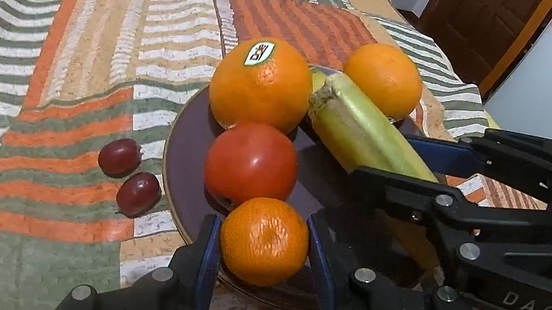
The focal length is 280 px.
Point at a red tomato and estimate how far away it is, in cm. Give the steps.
Position in the image: (252, 158)
Opposite edges: (205, 164), (296, 164)
Apparent size = 296 - 205 = 91 px
True size ≈ 4.5 cm
Depth = focal length × true size / apparent size = 280 × 4.5 / 91 = 13.8 cm
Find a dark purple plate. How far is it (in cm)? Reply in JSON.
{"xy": [323, 187], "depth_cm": 17.2}
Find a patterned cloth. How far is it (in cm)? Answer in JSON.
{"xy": [123, 15], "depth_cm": 23.7}
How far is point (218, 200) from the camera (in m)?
0.139
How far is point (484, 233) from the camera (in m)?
0.072
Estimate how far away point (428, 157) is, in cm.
13.4
